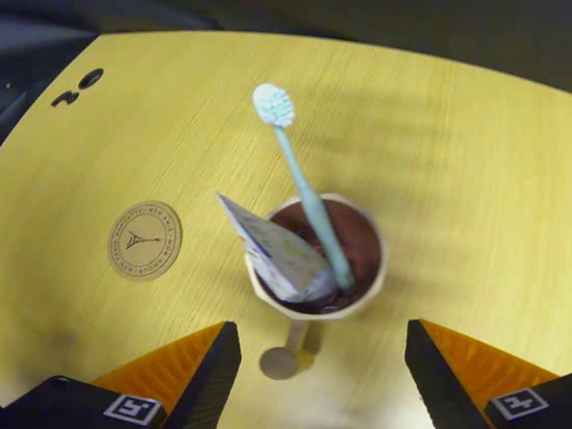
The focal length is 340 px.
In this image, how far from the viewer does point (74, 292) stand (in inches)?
12.49

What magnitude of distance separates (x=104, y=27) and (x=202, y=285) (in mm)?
613

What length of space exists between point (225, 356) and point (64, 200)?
37.8cm

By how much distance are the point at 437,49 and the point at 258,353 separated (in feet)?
1.34

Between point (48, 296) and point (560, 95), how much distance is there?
69.0 cm

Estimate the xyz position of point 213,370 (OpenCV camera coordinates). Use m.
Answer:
(-0.028, 0.065, 0.108)

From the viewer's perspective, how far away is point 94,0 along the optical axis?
0.39 metres

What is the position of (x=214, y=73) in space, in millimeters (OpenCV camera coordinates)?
(-103, -216, 413)

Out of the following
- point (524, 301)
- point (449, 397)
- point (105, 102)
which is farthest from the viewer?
point (105, 102)

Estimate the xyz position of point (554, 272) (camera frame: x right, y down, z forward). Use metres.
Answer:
(0.233, 0.068, 0.222)

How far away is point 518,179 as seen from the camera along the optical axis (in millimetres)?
265

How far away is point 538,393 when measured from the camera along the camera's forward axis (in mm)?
61

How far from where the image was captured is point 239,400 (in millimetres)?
242

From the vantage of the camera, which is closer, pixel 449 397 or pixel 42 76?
pixel 449 397

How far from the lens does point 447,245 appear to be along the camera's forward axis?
25.9 cm

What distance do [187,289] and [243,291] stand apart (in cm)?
5.5

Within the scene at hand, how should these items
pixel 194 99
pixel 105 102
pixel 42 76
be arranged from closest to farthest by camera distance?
1. pixel 194 99
2. pixel 105 102
3. pixel 42 76

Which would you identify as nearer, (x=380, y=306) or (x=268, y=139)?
(x=380, y=306)

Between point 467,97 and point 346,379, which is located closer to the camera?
point 346,379

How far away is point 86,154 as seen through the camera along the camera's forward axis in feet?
1.32

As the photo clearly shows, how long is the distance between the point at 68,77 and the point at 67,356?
1.899 ft

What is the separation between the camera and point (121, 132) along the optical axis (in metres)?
0.40

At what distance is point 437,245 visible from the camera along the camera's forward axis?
0.858ft
